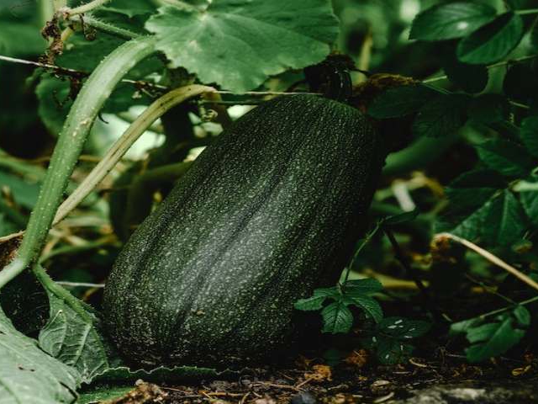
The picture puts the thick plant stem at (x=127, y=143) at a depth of 84.9 cm.
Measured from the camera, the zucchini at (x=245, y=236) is 80.4 cm away.
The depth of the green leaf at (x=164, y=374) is 76.9 cm.
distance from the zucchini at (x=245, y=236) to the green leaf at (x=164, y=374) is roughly 11.7 cm
